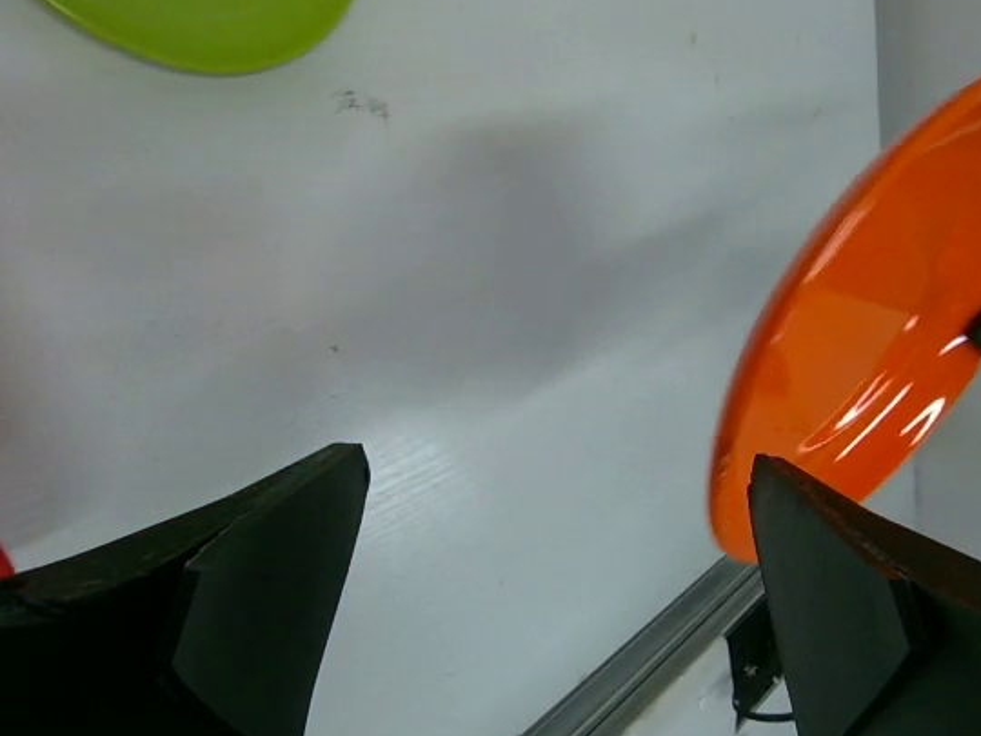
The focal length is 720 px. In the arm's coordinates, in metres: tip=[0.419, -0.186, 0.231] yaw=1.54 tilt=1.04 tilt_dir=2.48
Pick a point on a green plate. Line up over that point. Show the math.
Green plate: at (200, 6)
Going straight down, the gripper lands at: (212, 382)
Offset right in the image ≈ -0.003 m
Offset up in the image ≈ 0.148 m
Image right, in the arm's axes = (cos(yaw), sin(yaw)) = (cos(1.54), sin(1.54)) = (0.031, 1.000)
Image up, in the arm's axes = (-sin(yaw), cos(yaw)) = (-1.000, 0.031)
Move = offset right × image right + offset up × image up = -0.003 × (0.031, 1.000) + 0.148 × (-1.000, 0.031) = (-0.148, 0.002) m
Goal = tip + move = (0.419, -0.186) + (-0.148, 0.002) = (0.271, -0.184) m
Length of the move = √((-0.148)² + 0.002²) = 0.148 m
Lined up to begin with (within 0.02 m)? 0.148 ≥ 0.02, so no
